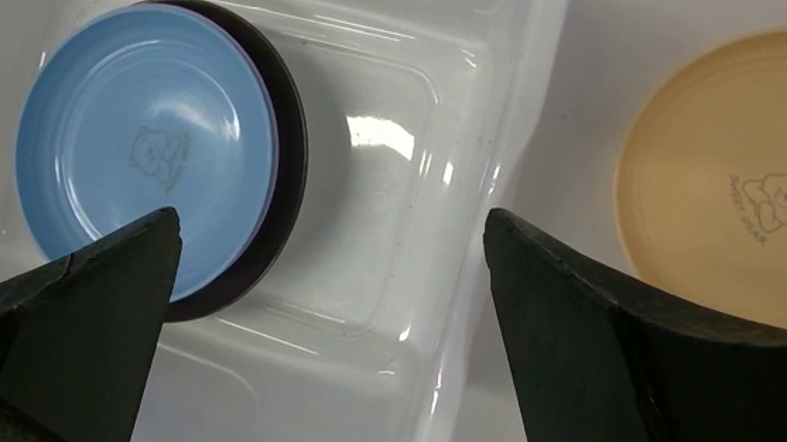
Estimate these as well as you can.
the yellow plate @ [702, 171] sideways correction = Right 8.9 inches
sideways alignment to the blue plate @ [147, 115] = Left 5.4 inches
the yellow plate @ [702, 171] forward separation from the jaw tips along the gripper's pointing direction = 5.2 inches
